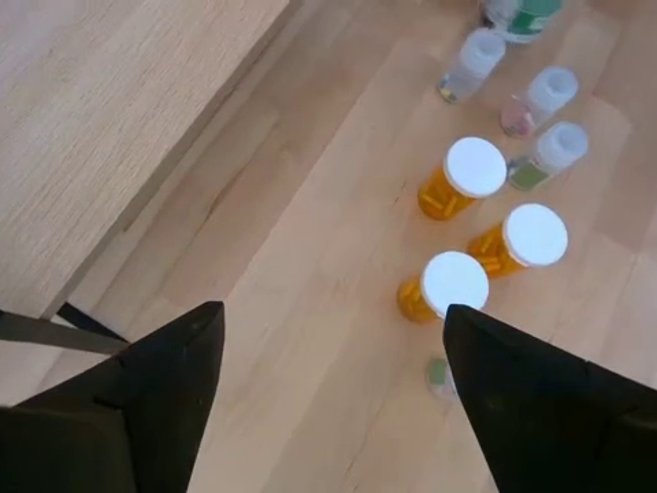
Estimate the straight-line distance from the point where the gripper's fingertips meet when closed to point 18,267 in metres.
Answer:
0.139

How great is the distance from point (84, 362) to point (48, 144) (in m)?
0.171

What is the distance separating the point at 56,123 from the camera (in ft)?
0.618

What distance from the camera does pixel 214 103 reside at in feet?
0.698

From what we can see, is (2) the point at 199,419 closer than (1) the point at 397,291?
Yes

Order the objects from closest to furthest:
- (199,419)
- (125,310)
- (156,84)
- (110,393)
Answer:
(110,393)
(199,419)
(156,84)
(125,310)

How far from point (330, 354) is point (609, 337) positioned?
0.231m

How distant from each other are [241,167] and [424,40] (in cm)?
21.7

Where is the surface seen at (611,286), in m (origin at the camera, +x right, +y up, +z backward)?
(0.235, -0.034, -0.386)

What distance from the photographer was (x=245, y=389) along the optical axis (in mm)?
307

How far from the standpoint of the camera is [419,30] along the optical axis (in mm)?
424

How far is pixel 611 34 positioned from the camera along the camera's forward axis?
1.529 feet

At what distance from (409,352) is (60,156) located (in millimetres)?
263

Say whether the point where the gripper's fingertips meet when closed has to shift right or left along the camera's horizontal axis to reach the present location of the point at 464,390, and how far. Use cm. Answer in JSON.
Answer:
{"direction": "right", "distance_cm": 2.7}

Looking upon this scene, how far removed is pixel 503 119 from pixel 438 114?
5.9 cm

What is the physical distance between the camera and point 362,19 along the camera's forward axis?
0.416m

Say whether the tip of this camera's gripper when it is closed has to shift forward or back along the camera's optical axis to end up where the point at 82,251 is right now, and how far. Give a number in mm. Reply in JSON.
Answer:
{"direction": "forward", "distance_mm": 65}

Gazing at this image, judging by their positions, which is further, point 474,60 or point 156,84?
point 474,60

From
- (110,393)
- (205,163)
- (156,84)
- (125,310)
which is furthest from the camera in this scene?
(205,163)

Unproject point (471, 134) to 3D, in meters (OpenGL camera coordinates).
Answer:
(0.125, 0.099, -0.403)

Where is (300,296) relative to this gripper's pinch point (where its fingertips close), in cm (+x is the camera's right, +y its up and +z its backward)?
(-2.3, -1.7, -22.4)

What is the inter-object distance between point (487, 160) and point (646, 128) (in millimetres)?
233

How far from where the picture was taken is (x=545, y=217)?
0.316 m

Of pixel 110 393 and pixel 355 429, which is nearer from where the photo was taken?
pixel 110 393

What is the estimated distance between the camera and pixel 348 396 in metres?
0.320

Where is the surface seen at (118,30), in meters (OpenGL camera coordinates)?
(-0.102, 0.104, -0.207)

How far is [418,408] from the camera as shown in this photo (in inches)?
12.91
